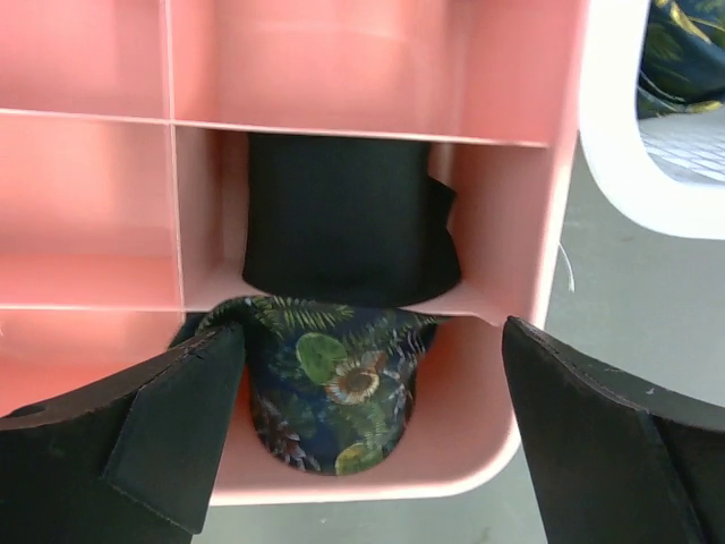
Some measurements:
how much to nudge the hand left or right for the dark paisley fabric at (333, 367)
0.5 in left
